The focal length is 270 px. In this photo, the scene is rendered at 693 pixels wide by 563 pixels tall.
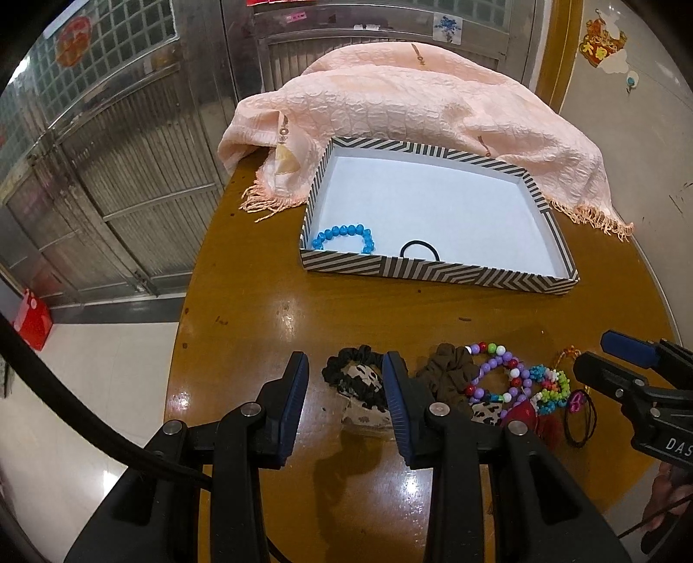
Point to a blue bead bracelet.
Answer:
[344,236]

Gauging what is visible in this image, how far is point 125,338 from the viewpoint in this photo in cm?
105.8

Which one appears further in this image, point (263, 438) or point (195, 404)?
point (195, 404)

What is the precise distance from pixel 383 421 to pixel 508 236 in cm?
28.3

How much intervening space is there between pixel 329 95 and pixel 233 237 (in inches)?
9.50

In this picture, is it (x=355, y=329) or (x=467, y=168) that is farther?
(x=467, y=168)

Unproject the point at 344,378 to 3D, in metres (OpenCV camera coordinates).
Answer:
(-0.002, 0.064, 0.186)

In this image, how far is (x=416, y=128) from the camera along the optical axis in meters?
0.338

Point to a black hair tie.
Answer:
(581, 422)

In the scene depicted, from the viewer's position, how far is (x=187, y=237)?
3.005ft

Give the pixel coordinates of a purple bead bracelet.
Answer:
(497, 372)

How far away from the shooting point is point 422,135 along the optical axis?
1.146 feet

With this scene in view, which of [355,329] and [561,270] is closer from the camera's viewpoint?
[355,329]

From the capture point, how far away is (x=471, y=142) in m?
0.363

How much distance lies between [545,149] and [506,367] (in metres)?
0.385

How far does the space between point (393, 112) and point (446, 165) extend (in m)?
0.119

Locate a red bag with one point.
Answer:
(30, 321)

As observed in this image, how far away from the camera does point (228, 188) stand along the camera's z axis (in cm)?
36.6

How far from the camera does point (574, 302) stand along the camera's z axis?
0.253 m

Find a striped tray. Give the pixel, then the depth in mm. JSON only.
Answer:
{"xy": [433, 274], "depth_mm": 253}

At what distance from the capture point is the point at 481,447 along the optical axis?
6.3 cm

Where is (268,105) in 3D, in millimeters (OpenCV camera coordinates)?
(-117, -277, 314)

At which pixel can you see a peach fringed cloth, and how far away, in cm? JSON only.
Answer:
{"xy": [412, 108], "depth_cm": 31.3}
